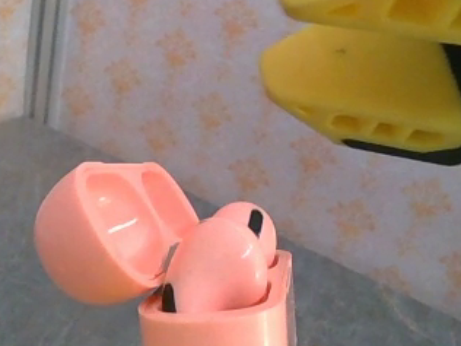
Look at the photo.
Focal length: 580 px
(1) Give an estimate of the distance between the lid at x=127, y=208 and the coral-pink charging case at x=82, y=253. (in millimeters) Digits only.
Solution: 14
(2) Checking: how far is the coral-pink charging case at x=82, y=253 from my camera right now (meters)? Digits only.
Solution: 0.078
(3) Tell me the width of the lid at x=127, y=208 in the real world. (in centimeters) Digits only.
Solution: 2.0
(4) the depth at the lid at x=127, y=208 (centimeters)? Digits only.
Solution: 9.0
